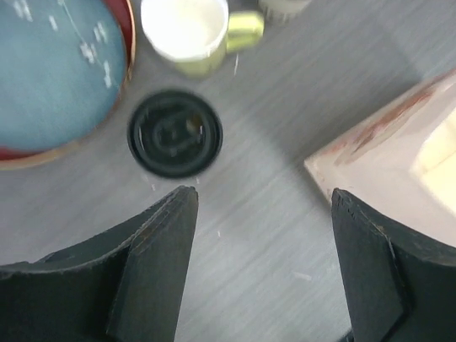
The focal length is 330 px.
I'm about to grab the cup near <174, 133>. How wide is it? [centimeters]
8.4 cm
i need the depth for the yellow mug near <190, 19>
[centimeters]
33.9 cm
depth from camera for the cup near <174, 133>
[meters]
0.304 m
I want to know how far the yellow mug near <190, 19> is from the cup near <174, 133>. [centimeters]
12.4 cm
